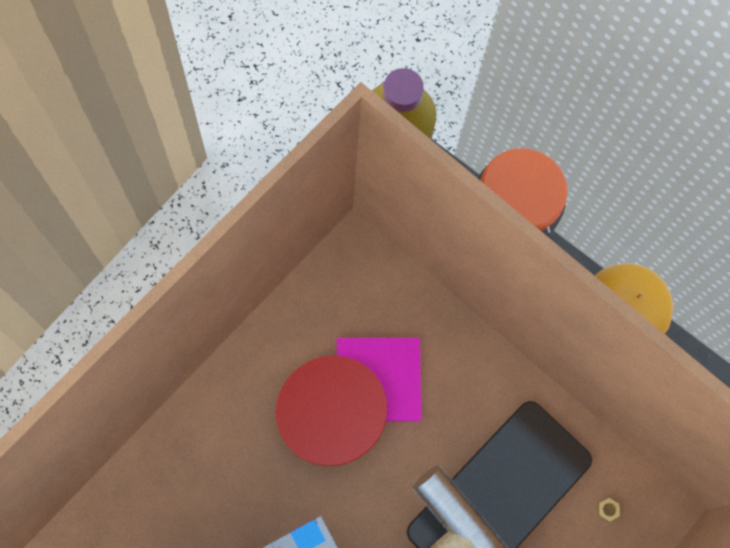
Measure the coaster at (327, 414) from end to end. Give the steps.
True size ≈ 9.0 cm
Edge pixels: (292, 450), (371, 370)
Size in the image = √((371 − 292)² + (450 − 370)²) = 112 px
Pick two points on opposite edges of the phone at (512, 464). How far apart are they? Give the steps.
True size ≈ 7.4 cm
Edge pixels: (487, 441), (555, 505)
Size in the image = √((555 − 487)² + (505 − 441)²) = 93 px
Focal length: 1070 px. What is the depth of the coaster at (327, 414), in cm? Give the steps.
Depth = focal length × true size ÷ size in the image = 1070 × 9.0 ÷ 112 = 86.0 cm
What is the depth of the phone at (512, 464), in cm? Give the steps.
Depth = focal length × true size ÷ size in the image = 1070 × 7.4 ÷ 93 = 85.1 cm
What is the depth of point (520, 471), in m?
0.860
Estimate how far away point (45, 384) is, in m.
1.493
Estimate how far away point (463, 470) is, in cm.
85.9
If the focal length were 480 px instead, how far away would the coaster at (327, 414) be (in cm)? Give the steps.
Depth = focal length × true size ÷ size in the image = 480 × 9.0 ÷ 112 = 38.6 cm
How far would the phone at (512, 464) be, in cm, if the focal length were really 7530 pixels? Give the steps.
Depth = focal length × true size ÷ size in the image = 7530 × 7.4 ÷ 93 = 599.2 cm
